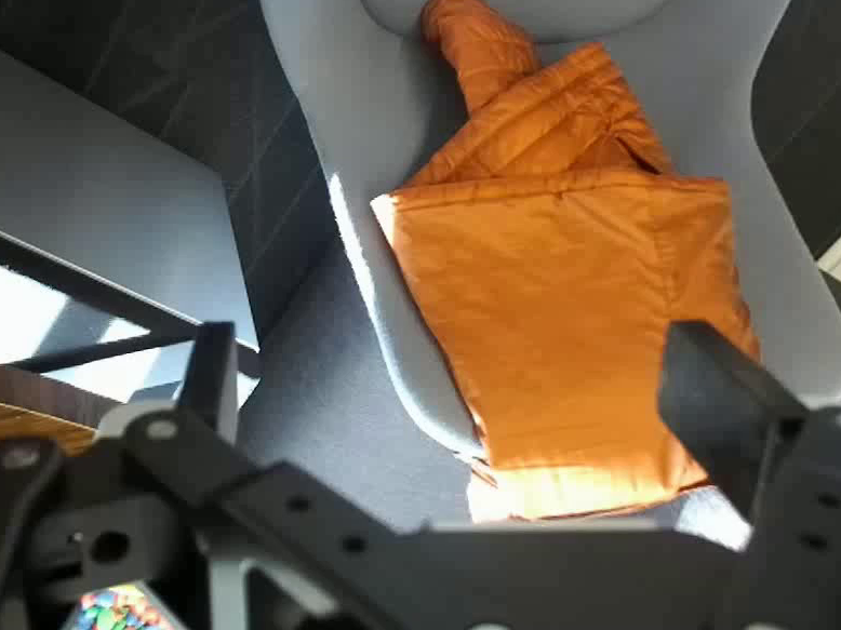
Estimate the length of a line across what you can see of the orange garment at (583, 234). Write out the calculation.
Actual size: about 31.4 cm
Opposite edges: (416, 301), (720, 181)
Size in pixels = sqrt((720 - 416)^2 + (301 - 181)^2) = 327 px
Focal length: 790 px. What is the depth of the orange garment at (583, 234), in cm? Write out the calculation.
Distance = focal length * actual size / size in pixels = 790 * 31.4 / 327 = 75.9 cm
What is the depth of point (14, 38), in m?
1.24
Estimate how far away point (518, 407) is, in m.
0.74
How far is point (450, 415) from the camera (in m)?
0.74
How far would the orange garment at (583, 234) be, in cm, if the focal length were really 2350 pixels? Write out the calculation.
Distance = focal length * actual size / size in pixels = 2350 * 31.4 / 327 = 225.7 cm
